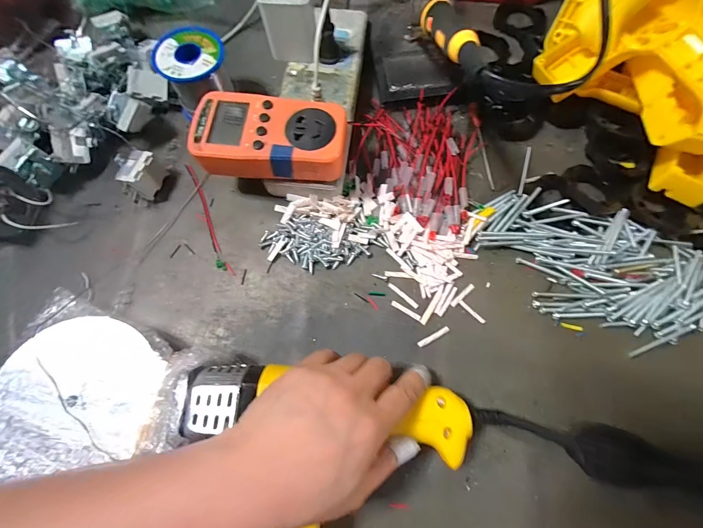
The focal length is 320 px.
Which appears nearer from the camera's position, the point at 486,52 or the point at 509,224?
the point at 509,224

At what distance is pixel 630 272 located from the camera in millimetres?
282

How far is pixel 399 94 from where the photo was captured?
1.130 ft

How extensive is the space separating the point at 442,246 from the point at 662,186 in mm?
205

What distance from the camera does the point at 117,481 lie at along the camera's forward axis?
0.554 ft

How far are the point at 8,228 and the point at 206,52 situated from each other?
24.9 cm

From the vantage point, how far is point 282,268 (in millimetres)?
295

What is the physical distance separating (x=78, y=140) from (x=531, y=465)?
0.49m

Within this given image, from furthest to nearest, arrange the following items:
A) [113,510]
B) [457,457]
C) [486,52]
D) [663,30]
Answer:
[486,52]
[663,30]
[457,457]
[113,510]

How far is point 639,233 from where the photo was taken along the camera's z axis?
298 millimetres

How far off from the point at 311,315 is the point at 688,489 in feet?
1.04

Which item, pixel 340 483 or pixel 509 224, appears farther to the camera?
pixel 509 224

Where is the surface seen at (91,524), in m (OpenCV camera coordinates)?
(-0.129, 0.129, 0.158)

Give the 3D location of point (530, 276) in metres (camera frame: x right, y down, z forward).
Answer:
(0.165, 0.011, 0.293)

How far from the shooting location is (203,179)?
32.6 cm

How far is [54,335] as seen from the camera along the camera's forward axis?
233 mm

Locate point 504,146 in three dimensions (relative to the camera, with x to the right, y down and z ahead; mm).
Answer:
(161, -124, 335)

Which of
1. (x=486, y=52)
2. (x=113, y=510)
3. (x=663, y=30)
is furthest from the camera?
(x=486, y=52)

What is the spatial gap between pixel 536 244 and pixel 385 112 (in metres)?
0.20

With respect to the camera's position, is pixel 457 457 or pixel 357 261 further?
pixel 357 261

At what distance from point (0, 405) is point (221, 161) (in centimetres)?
23.4

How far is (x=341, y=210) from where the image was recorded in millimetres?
296

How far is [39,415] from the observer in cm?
22.1
